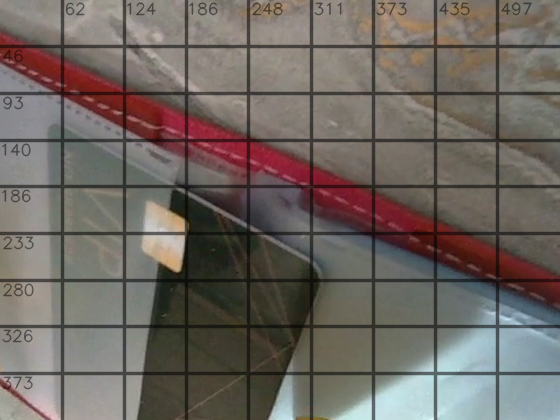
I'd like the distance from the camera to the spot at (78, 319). I'd estimate 11.8 centimeters.
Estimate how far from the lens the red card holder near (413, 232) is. 7.7 centimeters from the camera.
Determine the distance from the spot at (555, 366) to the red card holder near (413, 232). Estimated: 2.9 centimeters.
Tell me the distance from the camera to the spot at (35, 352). That's 13.3 centimeters.
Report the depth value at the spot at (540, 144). It's 6.6 centimeters away.
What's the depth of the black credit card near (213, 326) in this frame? I'd say 10.0 centimeters.
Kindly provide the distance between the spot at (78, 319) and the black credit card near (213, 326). Estimated: 3.8 centimeters.
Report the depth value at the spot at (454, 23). I'd say 6.5 centimeters.
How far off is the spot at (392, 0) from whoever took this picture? 6.7 centimeters or so.
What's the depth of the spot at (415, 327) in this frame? 8.2 centimeters.
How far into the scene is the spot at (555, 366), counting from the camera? Its depth is about 7.5 centimeters.
